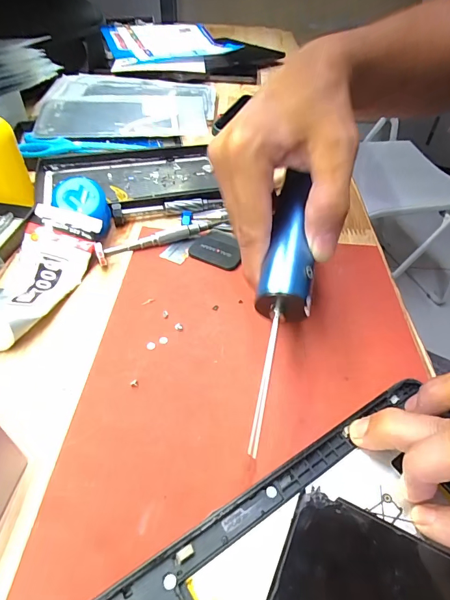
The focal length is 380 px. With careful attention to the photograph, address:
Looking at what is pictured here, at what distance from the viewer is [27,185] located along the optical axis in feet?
1.054

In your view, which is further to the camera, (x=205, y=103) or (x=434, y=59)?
(x=205, y=103)

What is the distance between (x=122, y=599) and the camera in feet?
0.457

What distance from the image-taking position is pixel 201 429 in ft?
0.632

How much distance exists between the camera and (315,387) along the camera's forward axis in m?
0.213

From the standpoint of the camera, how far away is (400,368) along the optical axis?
0.230m

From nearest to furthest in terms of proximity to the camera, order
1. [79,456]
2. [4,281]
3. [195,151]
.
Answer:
[79,456]
[4,281]
[195,151]

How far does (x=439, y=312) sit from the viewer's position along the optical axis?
4.084 ft

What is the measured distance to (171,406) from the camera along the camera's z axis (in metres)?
0.200

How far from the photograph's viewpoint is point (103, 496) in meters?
0.166

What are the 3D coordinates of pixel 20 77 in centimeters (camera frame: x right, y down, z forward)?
(-20.9, -22.7, 38.3)

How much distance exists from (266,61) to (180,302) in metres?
0.591

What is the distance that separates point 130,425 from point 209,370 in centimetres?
5.2

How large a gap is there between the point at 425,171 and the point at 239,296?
97.8 cm

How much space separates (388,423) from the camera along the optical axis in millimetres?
171

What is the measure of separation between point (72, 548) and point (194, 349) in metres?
0.112

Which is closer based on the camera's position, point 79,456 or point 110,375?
point 79,456

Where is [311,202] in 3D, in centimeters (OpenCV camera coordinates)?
(4.7, -5.3, 20.3)

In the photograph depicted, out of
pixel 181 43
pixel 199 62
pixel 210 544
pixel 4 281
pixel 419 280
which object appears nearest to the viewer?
pixel 210 544

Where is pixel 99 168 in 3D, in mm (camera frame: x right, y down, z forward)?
(-127, -133, 380)

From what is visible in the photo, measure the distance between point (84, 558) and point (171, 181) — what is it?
1.014 ft

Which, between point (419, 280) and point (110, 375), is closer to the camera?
point (110, 375)

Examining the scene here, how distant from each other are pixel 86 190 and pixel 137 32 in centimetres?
61.1
